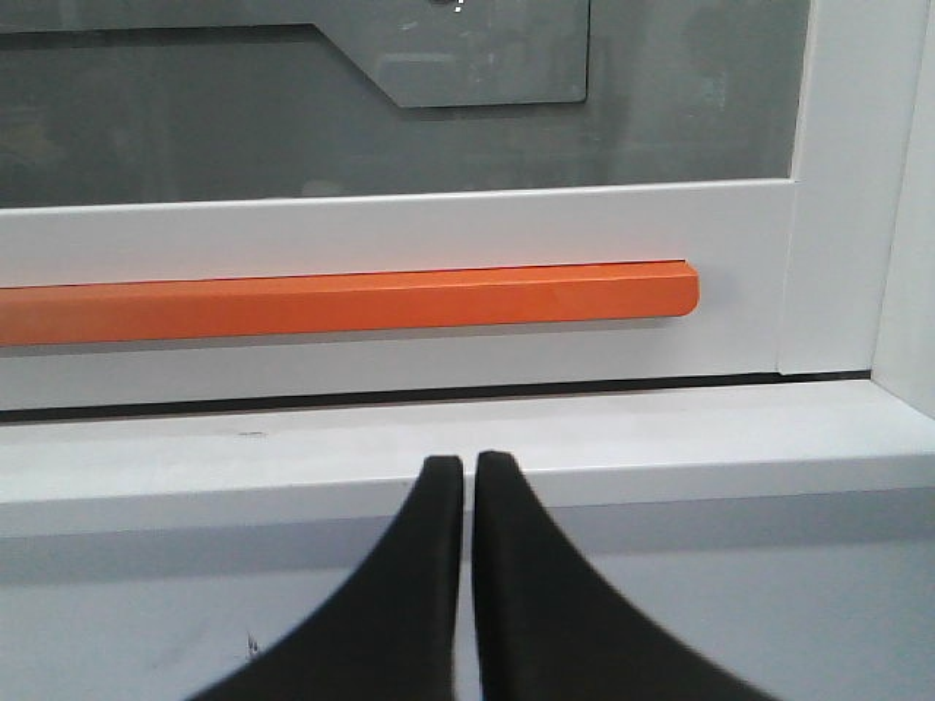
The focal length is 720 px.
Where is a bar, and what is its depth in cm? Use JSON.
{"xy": [344, 303], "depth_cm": 34.2}
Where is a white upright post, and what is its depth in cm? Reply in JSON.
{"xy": [833, 177], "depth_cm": 35.6}
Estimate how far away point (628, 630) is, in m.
0.070
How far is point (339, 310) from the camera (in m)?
0.342
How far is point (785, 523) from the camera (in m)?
0.359
